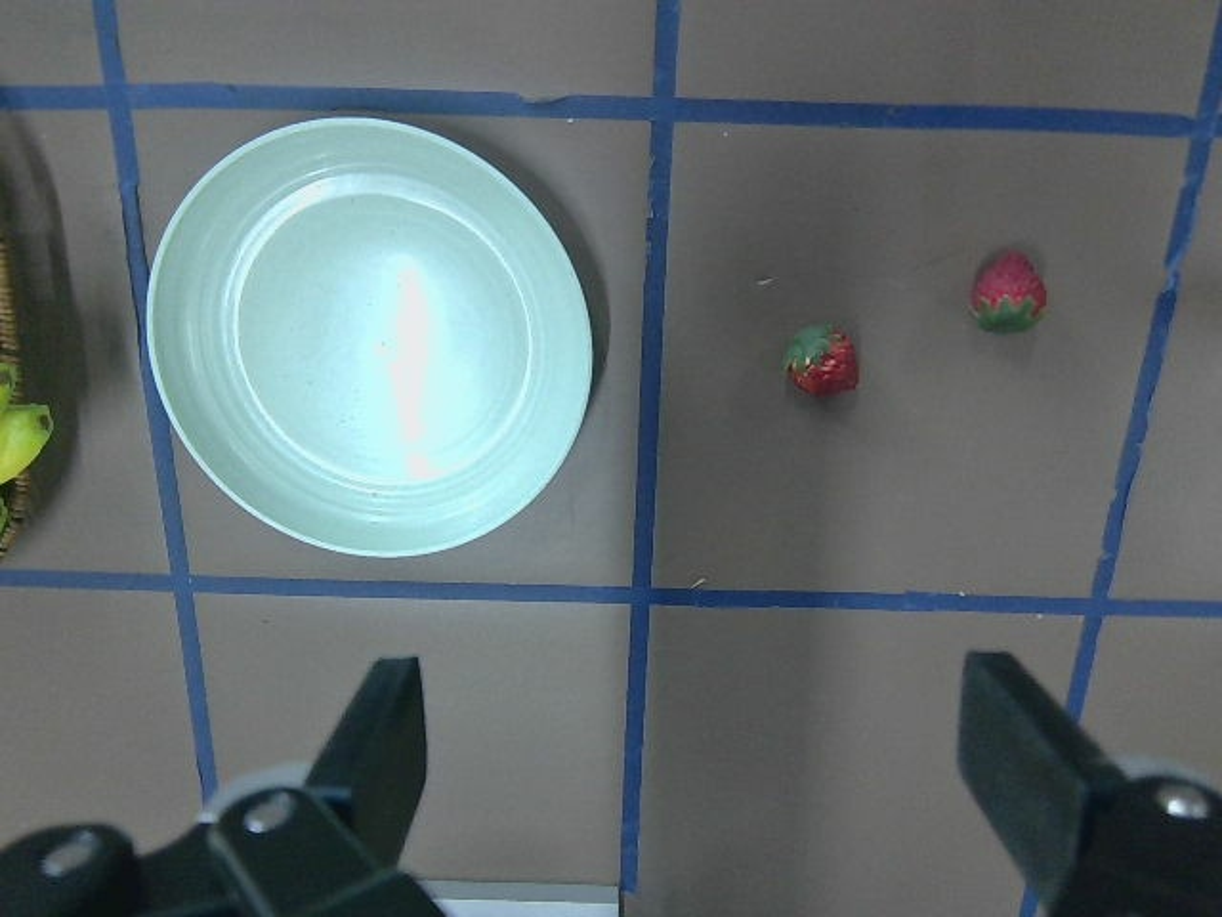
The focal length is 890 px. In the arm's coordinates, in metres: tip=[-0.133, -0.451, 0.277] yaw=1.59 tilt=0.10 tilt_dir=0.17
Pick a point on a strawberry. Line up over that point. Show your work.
Strawberry: at (821, 358)
Going straight down, the gripper lands at: (654, 361)
Gap right in the image ≈ 0.074 m
Gap up in the image ≈ 0.006 m
Image right, in the arm's axes = (cos(yaw), sin(yaw)) = (cos(1.59), sin(1.59)) = (-0.019, 1.000)
Image up, in the arm's axes = (-sin(yaw), cos(yaw)) = (-1.000, -0.019)
Move = gap right · image right + gap up · image up = 0.074 · (-0.019, 1.000) + 0.006 · (-1.000, -0.019) = (-0.007, 0.074) m
Target = tip + move = (-0.133, -0.451) + (-0.007, 0.074) = (-0.140, -0.377) m
Distance to move = √((-0.007)² + 0.074²) = 0.074 m
Lined up to begin with (within 0.02 m)? 0.074 ≥ 0.02, so no
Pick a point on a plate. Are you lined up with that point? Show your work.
Plate: at (371, 319)
Going straight down, the gripper lands at: (654, 361)
Gap right in the image ≈ -0.132 m
Gap up in the image ≈ 0.023 m
Image right, in the arm's axes = (cos(yaw), sin(yaw)) = (cos(1.59), sin(1.59)) = (-0.019, 1.000)
Image up, in the arm's axes = (-sin(yaw), cos(yaw)) = (-1.000, -0.019)
Move = gap right · image right + gap up · image up = -0.132 · (-0.019, 1.000) + 0.023 · (-1.000, -0.019) = (-0.020, -0.132) m
Target = tip + move = (-0.133, -0.451) + (-0.020, -0.132) = (-0.153, -0.583) m
Distance to move = √((-0.020)² + (-0.132)²) = 0.134 m
Lined up (within 0.02 m)? 0.134 ≥ 0.02, so no
